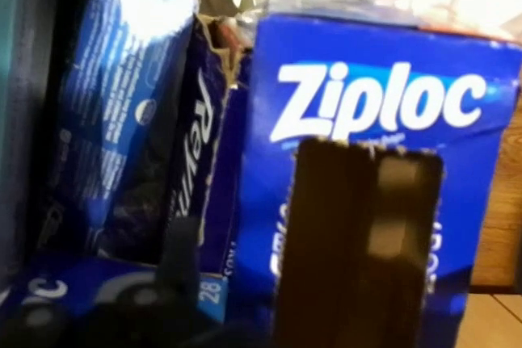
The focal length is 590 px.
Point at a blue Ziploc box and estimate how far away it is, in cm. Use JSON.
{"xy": [124, 72], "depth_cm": 24.8}
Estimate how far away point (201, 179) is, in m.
0.259
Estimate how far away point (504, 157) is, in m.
1.021
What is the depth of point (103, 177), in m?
0.266
